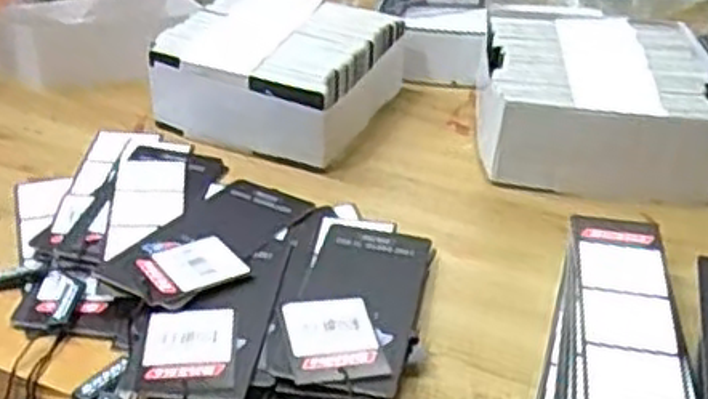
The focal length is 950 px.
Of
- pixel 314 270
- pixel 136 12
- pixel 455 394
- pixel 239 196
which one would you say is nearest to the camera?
pixel 455 394

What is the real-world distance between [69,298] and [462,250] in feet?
0.612

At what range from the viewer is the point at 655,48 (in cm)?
52.8

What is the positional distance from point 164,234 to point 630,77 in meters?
0.252

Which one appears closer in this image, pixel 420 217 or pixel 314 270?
pixel 314 270

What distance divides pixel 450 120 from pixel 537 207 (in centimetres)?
8.8

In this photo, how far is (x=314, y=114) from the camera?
494 millimetres

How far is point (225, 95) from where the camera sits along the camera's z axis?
20.06 inches

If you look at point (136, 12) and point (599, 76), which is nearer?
point (599, 76)

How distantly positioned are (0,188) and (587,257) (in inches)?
11.68

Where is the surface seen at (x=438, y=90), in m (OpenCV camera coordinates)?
(0.052, -0.067, 0.583)

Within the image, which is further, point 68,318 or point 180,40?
point 180,40

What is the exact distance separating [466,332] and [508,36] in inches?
7.96

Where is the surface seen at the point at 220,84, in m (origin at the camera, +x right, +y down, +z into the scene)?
(-0.072, -0.062, 0.508)

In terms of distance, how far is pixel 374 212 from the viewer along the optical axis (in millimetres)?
488

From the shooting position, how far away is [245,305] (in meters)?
0.402

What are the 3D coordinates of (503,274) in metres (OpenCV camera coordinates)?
(0.071, 0.035, 0.452)

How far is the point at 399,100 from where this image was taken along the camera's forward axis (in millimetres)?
572

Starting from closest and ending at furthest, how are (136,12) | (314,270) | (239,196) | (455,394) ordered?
1. (455,394)
2. (314,270)
3. (239,196)
4. (136,12)

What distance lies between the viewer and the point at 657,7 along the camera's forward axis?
23.43 inches

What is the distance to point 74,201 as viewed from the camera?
0.472 metres

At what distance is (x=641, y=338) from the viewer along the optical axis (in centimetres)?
37.6

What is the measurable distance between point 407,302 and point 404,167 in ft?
0.416
